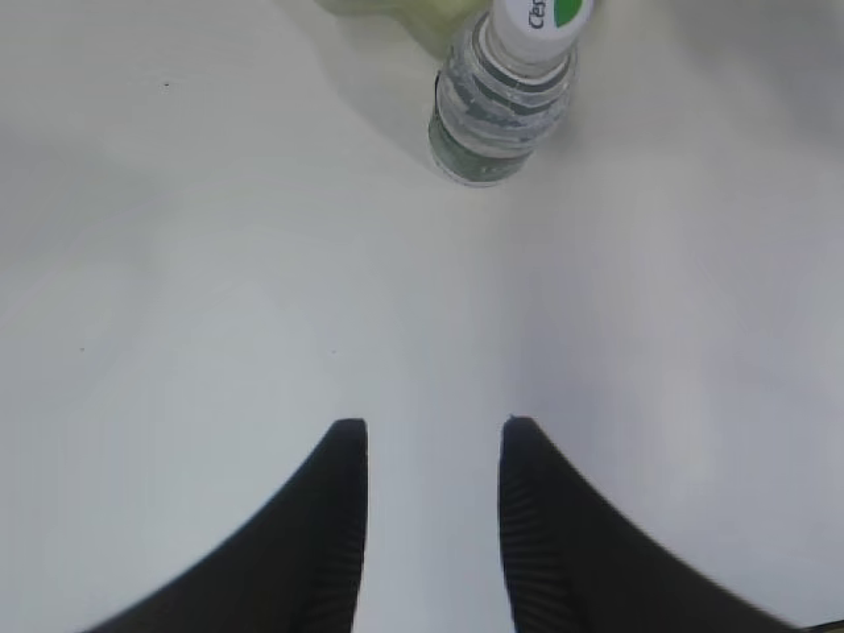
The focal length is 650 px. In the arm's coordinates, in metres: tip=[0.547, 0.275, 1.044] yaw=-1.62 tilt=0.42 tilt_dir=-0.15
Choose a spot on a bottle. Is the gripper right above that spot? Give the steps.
Bottle: pixel (501, 119)
Where the gripper would land: (406, 375)
Offset right in the image: about 0.036 m
Offset up in the image: about 0.118 m
Image right, in the arm's axes = (cos(yaw), sin(yaw)) = (cos(-1.62), sin(-1.62)) = (-0.049, -0.999)
Image up, in the arm's axes = (-sin(yaw), cos(yaw)) = (0.999, -0.049)
Move = offset right * image right + offset up * image up = 0.036 * (-0.049, -0.999) + 0.118 * (0.999, -0.049) = (0.116, -0.042) m
New position = tip + move = (0.547, 0.275) + (0.116, -0.042) = (0.663, 0.233) m
Distance to move = sqrt(0.116^2 + (-0.042)^2) = 0.123 m
Lined up (within 0.02 m)? 0.123 >= 0.02, so no
